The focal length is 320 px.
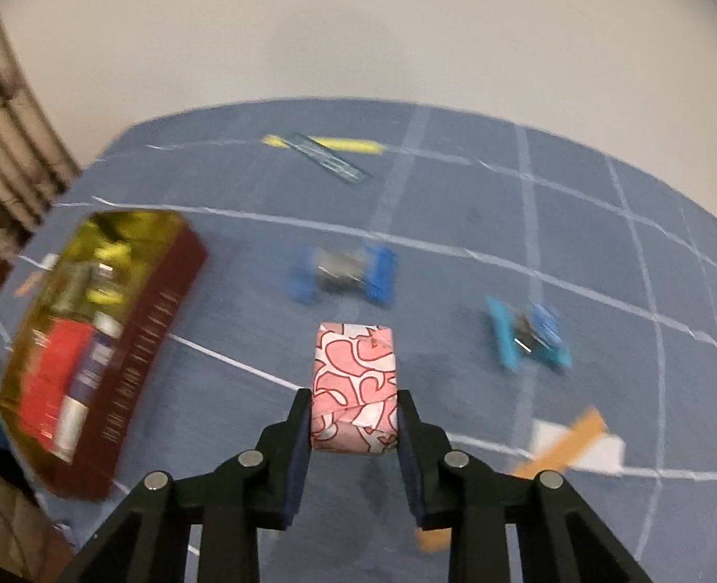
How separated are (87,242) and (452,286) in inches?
14.46

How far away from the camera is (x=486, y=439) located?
15.2 cm

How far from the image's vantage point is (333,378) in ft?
0.37

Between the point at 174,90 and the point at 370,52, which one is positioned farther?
the point at 174,90

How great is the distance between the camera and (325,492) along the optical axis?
0.14 m

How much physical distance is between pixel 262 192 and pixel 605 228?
0.33m

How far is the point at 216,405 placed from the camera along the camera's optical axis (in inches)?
7.00

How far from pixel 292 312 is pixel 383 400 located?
11.8 cm

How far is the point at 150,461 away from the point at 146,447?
0.036 feet

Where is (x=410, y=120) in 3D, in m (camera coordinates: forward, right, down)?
(0.335, 0.062, -0.203)

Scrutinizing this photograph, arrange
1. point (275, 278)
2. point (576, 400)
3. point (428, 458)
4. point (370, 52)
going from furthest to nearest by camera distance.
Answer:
point (370, 52) > point (275, 278) > point (576, 400) > point (428, 458)

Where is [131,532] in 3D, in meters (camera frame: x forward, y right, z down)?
(0.041, -0.051, 0.052)

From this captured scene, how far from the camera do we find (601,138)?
11.12 inches

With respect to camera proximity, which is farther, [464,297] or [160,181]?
[160,181]

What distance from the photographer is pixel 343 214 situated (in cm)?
25.5

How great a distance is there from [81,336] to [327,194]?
0.24 metres

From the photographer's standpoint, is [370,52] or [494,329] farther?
[370,52]

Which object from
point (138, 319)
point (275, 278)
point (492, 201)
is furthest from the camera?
point (492, 201)

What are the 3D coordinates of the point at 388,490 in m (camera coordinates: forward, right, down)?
(0.143, 0.016, 0.104)

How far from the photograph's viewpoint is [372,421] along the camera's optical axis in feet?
0.33

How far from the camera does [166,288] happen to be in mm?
203

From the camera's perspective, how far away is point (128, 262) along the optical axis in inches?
10.21

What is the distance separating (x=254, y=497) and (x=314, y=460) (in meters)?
0.10
